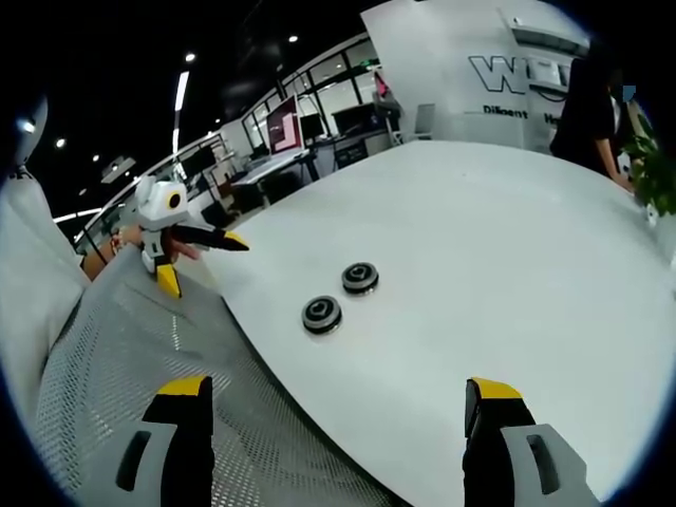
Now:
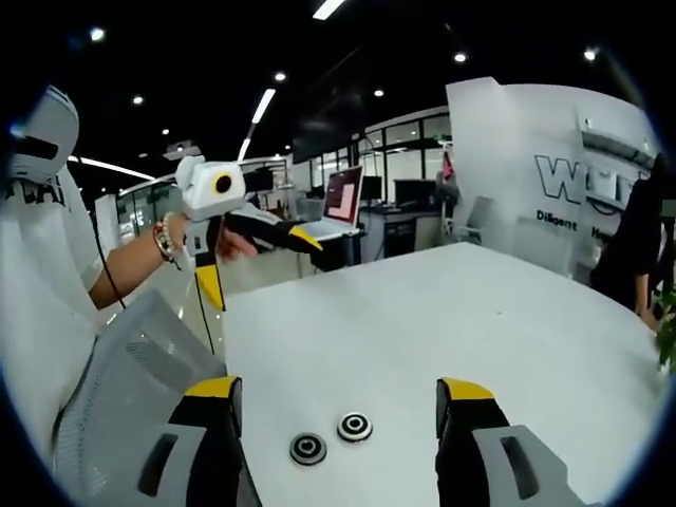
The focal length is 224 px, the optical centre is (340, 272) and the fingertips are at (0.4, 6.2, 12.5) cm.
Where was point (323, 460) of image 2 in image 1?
[338, 321]
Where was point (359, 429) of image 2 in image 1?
[364, 275]
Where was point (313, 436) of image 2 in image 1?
[322, 298]
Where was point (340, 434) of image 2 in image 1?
[347, 287]
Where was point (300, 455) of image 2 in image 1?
[313, 320]
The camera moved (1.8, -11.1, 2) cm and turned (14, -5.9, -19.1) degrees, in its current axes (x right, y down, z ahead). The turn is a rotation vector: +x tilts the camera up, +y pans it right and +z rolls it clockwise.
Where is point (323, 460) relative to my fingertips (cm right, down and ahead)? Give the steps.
In image 1: (338, 321)
Lens distortion: too large to triangulate
Estimated depth ≈ 19.1 cm
Right of the camera ≈ -1.9 cm
Down from the camera ≈ 21.8 cm
Offset = (right, down, depth) - fingertips = (-1.9, 21.8, 19.1) - (0.4, 6.2, 12.5) = (-2.3, 15.6, 6.6) cm
Would the fingertips close on that exact spot? no
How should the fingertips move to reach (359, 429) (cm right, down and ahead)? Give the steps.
In image 1: (364, 275)
Lens distortion: too large to triangulate
Estimated depth ≈ 21.6 cm
Right of the camera ≈ 2.3 cm
Down from the camera ≈ 18.5 cm
Offset = (right, down, depth) - fingertips = (2.3, 18.5, 21.6) - (0.4, 6.2, 12.5) = (1.9, 12.3, 9.1) cm
Would the fingertips close on that exact spot? no
